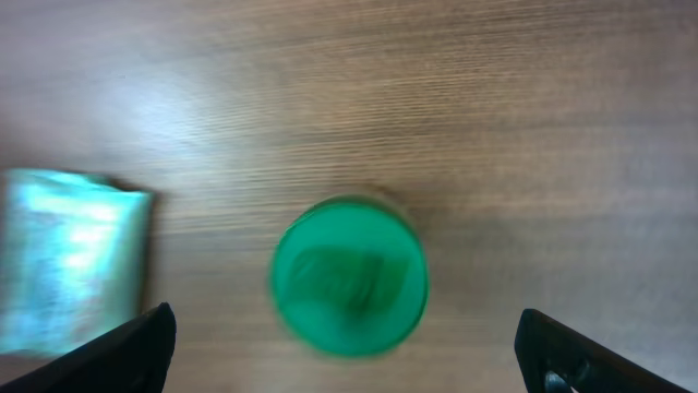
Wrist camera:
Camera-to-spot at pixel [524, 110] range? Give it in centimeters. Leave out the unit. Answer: 20.7
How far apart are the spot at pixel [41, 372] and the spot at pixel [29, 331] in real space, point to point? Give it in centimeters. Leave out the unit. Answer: 23.1
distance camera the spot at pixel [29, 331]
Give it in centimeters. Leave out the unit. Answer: 22.6
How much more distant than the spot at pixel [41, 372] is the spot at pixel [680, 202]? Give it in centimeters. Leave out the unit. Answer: 14.1
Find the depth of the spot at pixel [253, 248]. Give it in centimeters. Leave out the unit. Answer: 23.6
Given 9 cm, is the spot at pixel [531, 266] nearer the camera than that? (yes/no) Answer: no
